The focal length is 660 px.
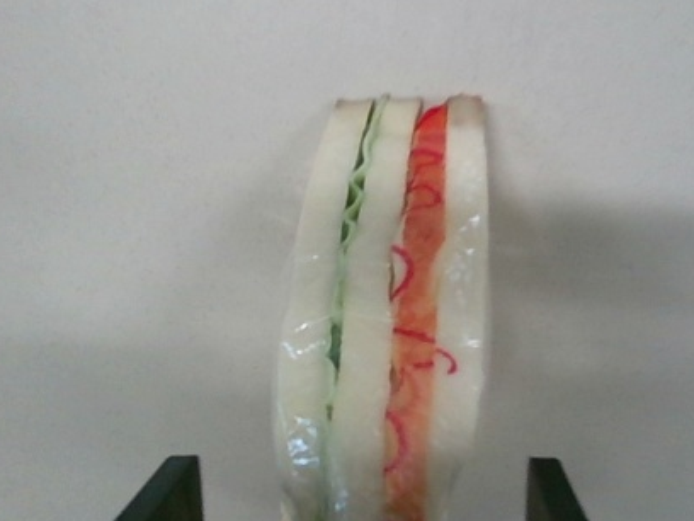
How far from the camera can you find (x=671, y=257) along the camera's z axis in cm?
20.3

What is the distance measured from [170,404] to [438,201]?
130 mm

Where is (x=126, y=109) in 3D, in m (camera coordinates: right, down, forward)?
(-0.070, -0.048, 0.219)

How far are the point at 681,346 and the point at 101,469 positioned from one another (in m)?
0.21

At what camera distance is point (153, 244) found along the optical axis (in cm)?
22.9

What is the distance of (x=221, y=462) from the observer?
9.75 inches

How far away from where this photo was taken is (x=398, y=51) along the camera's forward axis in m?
0.20

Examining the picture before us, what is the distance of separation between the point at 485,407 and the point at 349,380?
9.4 centimetres

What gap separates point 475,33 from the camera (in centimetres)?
19.6

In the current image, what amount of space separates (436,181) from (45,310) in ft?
0.49

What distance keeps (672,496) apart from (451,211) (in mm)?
142

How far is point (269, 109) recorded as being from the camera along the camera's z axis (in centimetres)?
21.2

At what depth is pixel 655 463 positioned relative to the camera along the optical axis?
222mm

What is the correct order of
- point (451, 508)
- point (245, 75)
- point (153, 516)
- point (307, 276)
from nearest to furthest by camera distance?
point (153, 516) < point (307, 276) < point (245, 75) < point (451, 508)

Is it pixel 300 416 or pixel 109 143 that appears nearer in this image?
pixel 300 416

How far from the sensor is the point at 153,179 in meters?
0.22

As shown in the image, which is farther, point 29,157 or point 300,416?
point 29,157

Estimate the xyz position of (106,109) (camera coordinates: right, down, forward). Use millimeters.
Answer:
(-76, -48, 220)

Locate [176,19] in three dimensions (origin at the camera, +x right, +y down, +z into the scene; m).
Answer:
(-0.052, -0.074, 0.209)

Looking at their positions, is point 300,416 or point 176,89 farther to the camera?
point 176,89

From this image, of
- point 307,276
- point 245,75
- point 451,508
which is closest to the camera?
point 307,276

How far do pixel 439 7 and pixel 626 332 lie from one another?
0.12m

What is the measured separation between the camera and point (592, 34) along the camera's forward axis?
191 mm
